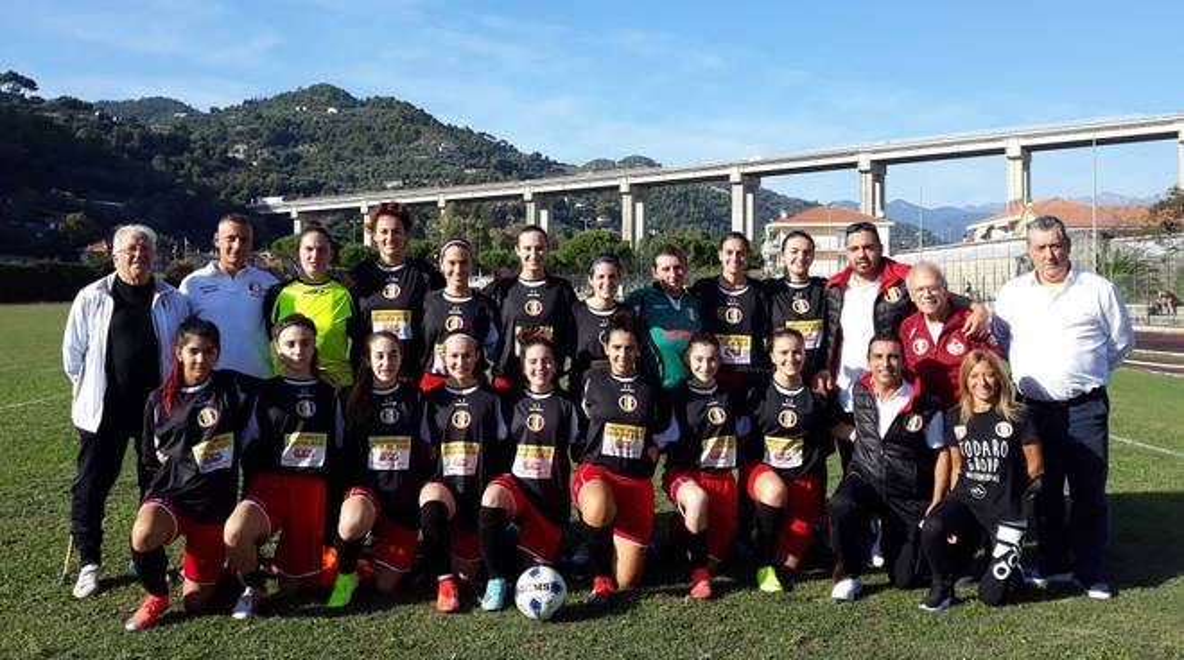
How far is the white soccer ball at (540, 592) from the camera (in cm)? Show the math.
Endpoints: (540, 564), (540, 620)
Real size ~ 24.7 cm
Size in the image = 620 - 564 = 56 px
Focal length ~ 900 px
Depth = focal length * real size / size in the image = 900 * 24.7 / 56 = 397.0 cm
